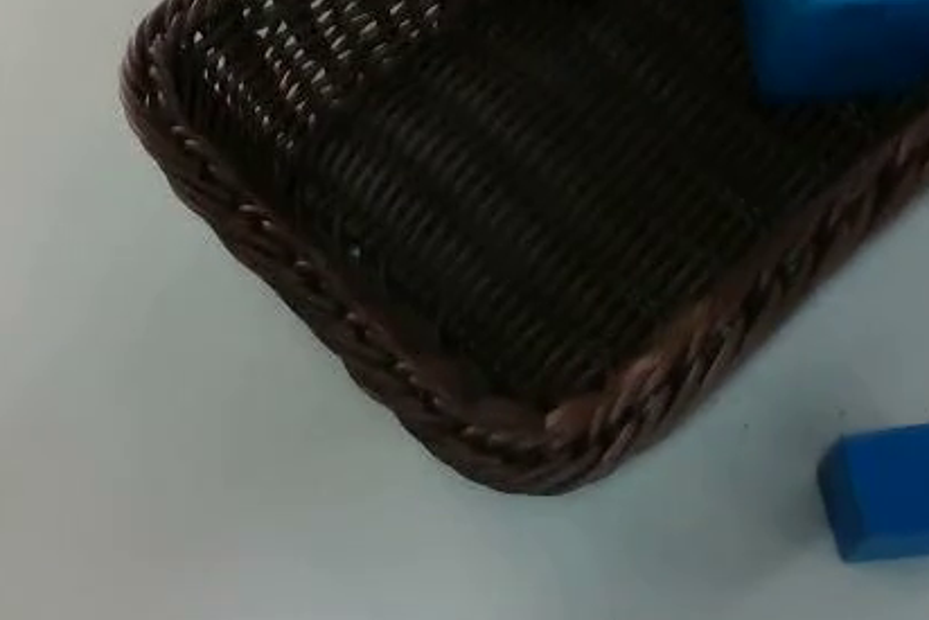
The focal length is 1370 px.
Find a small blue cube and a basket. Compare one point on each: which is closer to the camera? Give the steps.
Small blue cube: pixel (894, 490), depth ≈ 36.5 cm
Basket: pixel (526, 197), depth ≈ 42.5 cm
Compare the depths: 36.5 < 42.5
Closer: small blue cube
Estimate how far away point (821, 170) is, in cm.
41.7
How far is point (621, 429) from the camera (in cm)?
34.0
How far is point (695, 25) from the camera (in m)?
0.444
